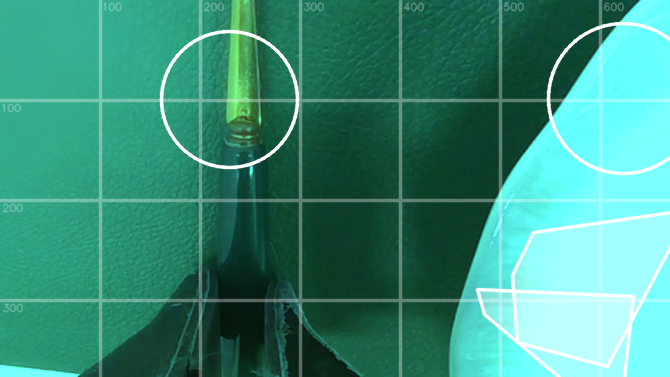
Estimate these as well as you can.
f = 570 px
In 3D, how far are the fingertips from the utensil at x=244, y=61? approx. 5.8 cm
